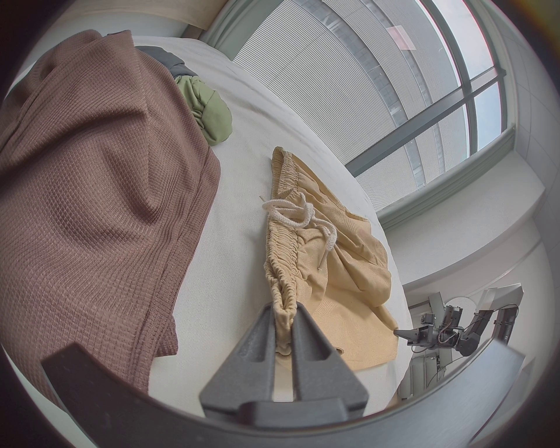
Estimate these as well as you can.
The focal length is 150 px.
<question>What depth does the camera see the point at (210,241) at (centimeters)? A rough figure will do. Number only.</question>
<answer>14</answer>
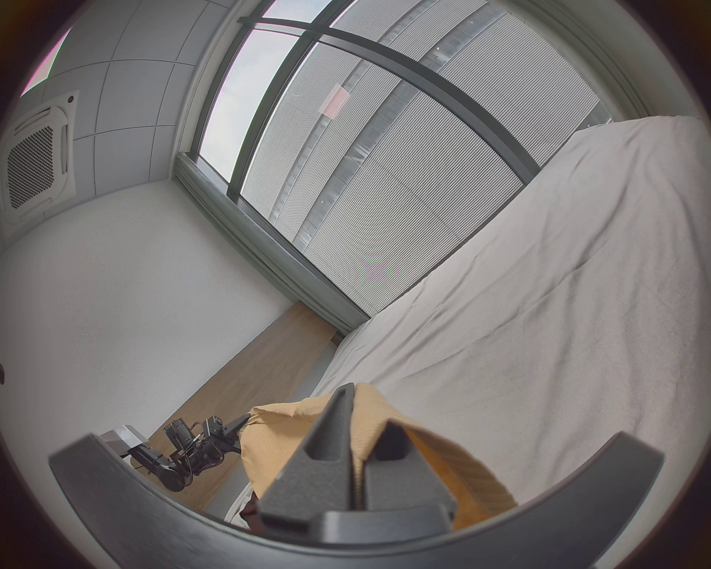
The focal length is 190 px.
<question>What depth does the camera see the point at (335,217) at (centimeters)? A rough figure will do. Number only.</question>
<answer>125</answer>
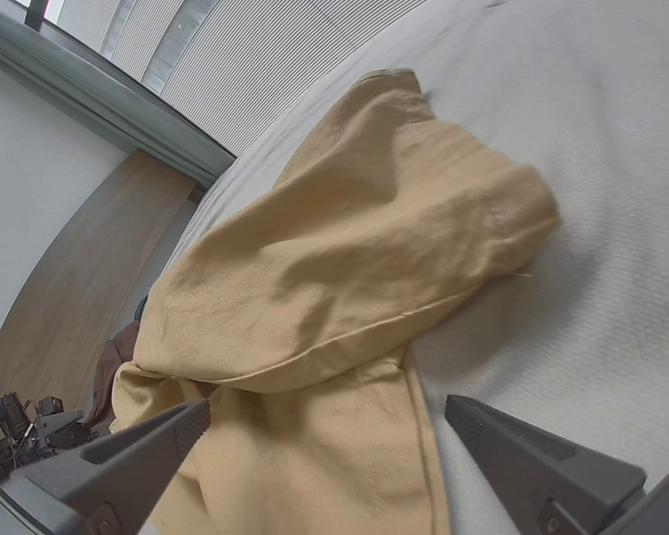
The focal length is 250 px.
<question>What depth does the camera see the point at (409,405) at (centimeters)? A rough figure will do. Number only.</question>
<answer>8</answer>
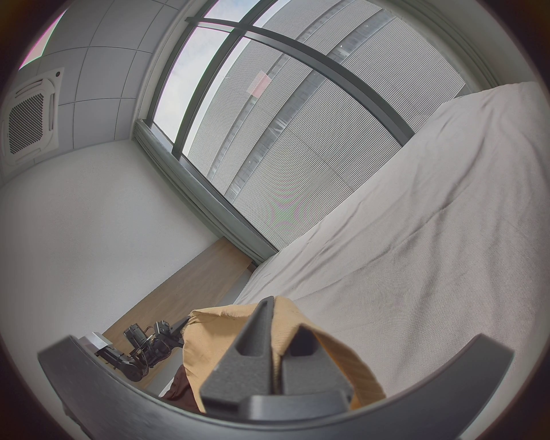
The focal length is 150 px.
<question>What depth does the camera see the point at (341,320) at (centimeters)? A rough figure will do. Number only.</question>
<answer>24</answer>
